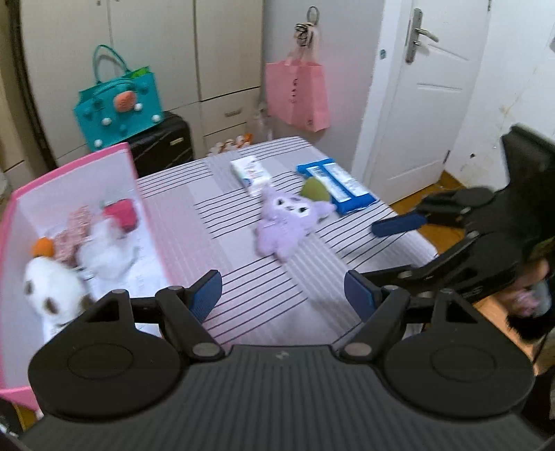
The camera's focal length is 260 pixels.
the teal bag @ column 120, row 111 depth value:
670 millimeters
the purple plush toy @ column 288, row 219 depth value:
326 millimeters
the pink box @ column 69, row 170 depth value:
268 millimeters
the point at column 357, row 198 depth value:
397 millimeters
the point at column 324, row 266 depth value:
316 millimeters
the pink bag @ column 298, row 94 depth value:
945 millimeters
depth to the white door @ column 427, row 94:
920 millimeters
